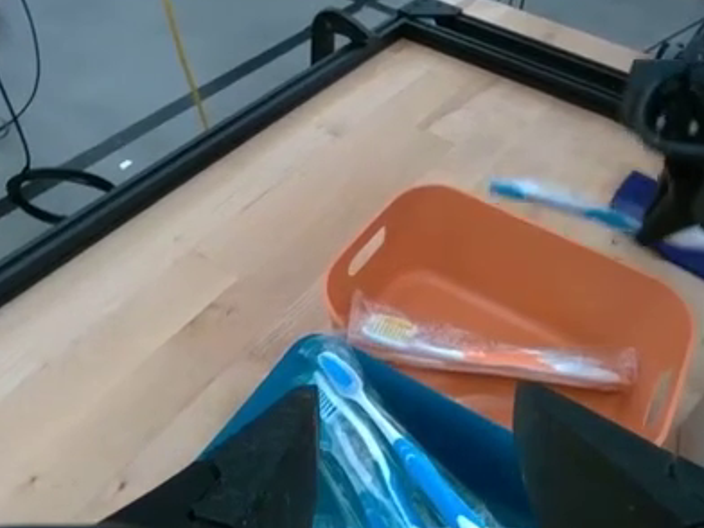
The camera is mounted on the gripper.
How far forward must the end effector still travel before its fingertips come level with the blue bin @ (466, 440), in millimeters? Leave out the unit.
174
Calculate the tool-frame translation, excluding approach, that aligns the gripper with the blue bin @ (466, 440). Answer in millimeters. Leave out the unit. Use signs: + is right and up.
46, -122
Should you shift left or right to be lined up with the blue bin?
right
